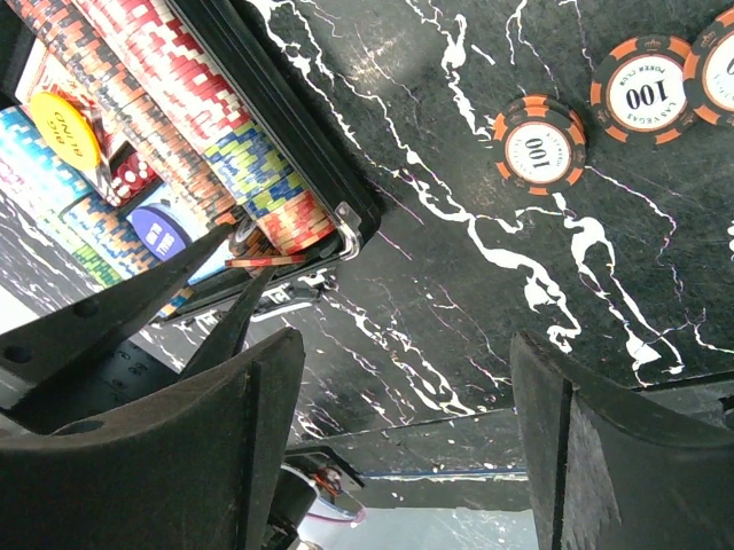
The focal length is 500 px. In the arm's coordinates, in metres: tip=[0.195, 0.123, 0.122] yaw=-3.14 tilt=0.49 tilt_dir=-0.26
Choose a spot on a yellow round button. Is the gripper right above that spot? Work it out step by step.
Yellow round button: at (65, 131)
Where the gripper would land: (517, 174)
Gap right in the picture ≈ -0.270 m
Gap up in the picture ≈ -0.024 m, ignoring height (the point only appears above the landing spot because of the viewpoint)
Picture right, in the arm's axes = (cos(yaw), sin(yaw)) = (cos(-3.14), sin(-3.14)) = (-1.000, -0.002)
Picture up, in the arm's axes = (-sin(yaw), cos(yaw)) = (0.002, -1.000)
Move = gap right * picture right + gap up * picture up = -0.270 * (-1.000, -0.002) + (-0.024) * (0.002, -1.000) = (0.270, 0.025) m
Goal = tip + move = (0.195, 0.123) + (0.270, 0.025) = (0.465, 0.148) m
Length of the move = sqrt(0.270^2 + 0.025^2) = 0.271 m
Lined up (within 0.02 m)? 0.271 >= 0.02, so no
